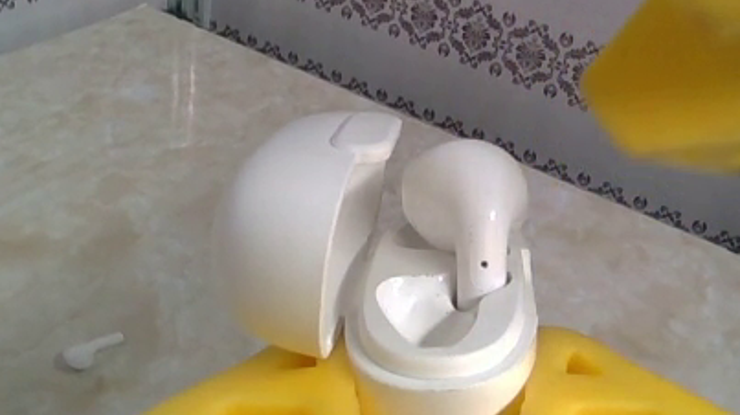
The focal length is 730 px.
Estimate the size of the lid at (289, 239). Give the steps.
True span ≈ 2.8 cm
Edge pixels: (257, 335), (332, 112)
Apparent span = sqrt((332 - 257)^2 + (335 - 112)^2) = 235 px
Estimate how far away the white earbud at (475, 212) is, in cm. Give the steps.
True span ≈ 1.7 cm
Edge pixels: (437, 147), (507, 267)
Apparent span = sqrt((507 - 437)^2 + (267 - 147)^2) = 139 px
Distance = focal length * true span / apparent span = 730 * 1.7 / 139 = 8.9 cm
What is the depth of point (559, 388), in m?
0.073
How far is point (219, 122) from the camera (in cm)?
63.6
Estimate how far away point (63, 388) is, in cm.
38.5
